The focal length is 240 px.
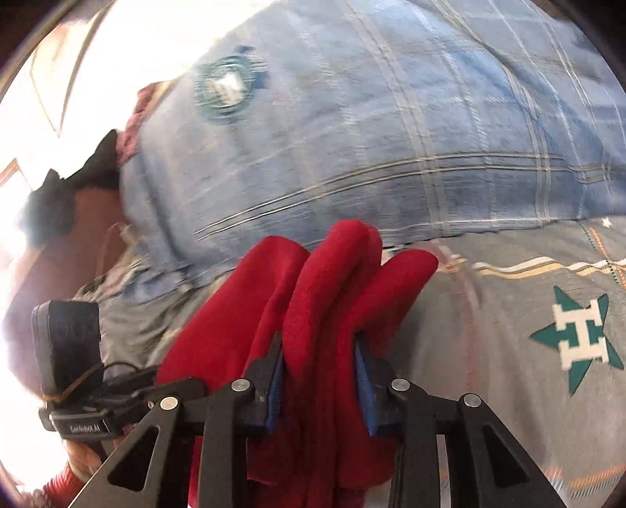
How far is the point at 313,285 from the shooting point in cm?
12.2

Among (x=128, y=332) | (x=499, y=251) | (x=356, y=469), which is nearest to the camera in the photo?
(x=356, y=469)

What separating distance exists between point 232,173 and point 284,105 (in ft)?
0.478

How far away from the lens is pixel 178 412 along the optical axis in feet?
0.227

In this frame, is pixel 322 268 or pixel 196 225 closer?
pixel 322 268

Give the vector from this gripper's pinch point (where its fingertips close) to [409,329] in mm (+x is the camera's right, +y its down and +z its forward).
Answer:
(88, 13, 83)

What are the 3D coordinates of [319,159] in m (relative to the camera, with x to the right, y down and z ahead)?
(0.007, -0.160, 0.300)

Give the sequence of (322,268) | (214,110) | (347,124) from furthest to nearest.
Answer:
(214,110)
(347,124)
(322,268)

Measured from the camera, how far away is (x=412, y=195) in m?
0.275

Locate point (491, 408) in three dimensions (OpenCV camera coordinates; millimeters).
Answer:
(128, 94, 119)

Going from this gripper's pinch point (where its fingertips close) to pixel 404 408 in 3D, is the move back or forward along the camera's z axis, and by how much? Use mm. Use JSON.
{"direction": "back", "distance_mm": 59}

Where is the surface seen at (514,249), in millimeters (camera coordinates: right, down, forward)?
(222, -31, 198)

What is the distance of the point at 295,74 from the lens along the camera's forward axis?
9.59 inches

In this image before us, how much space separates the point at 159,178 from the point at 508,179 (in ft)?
2.143

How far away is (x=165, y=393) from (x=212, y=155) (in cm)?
38.6

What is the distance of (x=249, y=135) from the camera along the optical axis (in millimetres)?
320

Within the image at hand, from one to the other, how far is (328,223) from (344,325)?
9.93 inches

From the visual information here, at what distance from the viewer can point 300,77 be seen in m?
0.245

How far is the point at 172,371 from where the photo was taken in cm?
15.3

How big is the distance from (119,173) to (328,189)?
663 millimetres

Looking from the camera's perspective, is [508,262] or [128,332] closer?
[508,262]

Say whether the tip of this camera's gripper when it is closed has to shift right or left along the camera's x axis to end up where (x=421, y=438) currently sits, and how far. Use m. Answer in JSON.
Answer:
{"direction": "right", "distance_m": 0.030}

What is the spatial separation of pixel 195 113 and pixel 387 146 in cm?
34.7

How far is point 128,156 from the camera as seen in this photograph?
452mm

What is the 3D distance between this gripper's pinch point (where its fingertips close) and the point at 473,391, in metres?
0.129

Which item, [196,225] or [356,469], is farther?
[196,225]

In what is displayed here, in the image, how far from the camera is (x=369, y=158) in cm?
27.1
